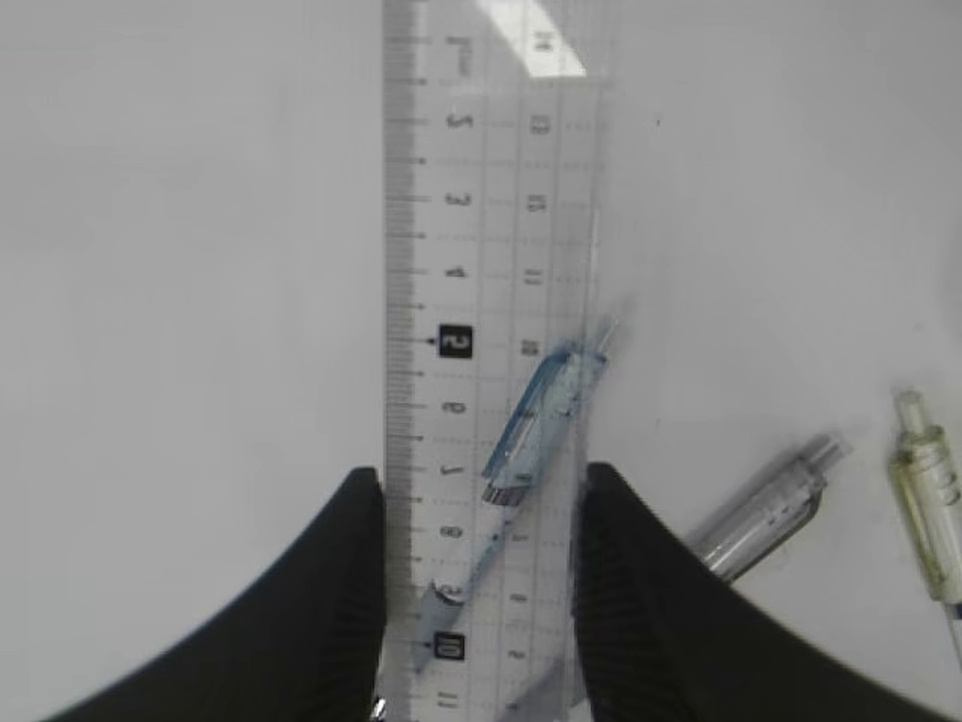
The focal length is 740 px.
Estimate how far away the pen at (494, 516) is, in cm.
12.4
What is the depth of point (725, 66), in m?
0.203
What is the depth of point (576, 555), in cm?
11.7
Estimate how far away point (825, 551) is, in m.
0.218
